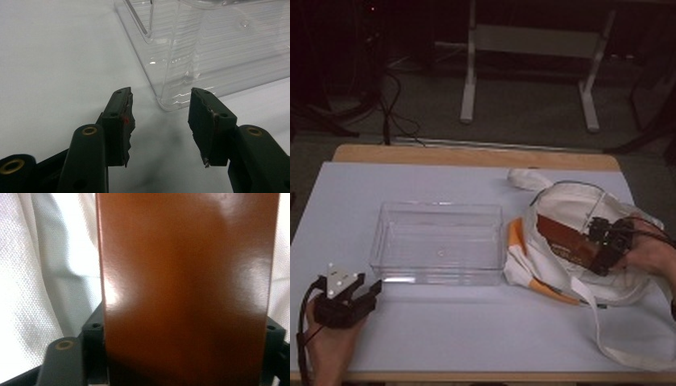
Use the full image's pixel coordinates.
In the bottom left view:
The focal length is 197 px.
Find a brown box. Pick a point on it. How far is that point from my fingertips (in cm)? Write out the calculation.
Where the fingertips would meet: at (169, 311), depth ≈ 11.2 cm
Brown box: at (186, 300), depth ≈ 6.6 cm
Ahead = object depth − fingertip depth = 6.6 − 11.2 = -4.6 cm
Right of the fingertips ≈ 0.2 cm
Down from the fingertips ≈ -0.6 cm
Distance = √(ahead² + right² + down²) = √((-4.6)² + 0.2² + (-0.6)²) = 4.6 cm
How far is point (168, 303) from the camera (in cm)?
6.7
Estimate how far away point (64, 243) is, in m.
0.113
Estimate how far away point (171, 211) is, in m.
0.060
